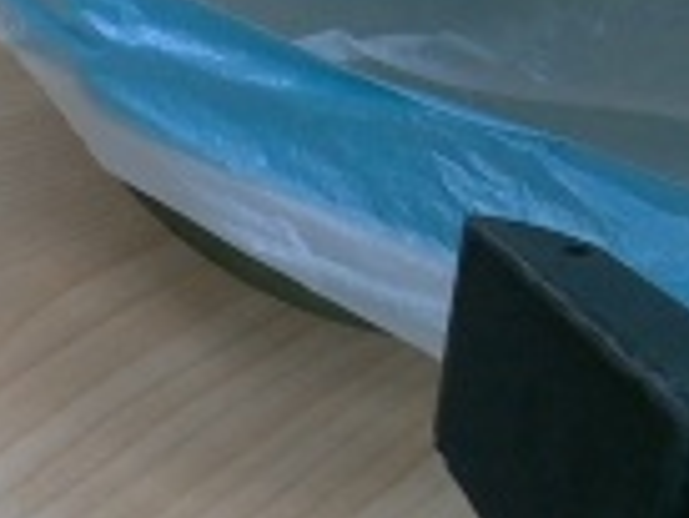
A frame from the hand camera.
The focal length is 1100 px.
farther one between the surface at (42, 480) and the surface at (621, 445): the surface at (42, 480)
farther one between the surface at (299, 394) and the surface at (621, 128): the surface at (299, 394)
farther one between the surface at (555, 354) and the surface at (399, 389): the surface at (399, 389)
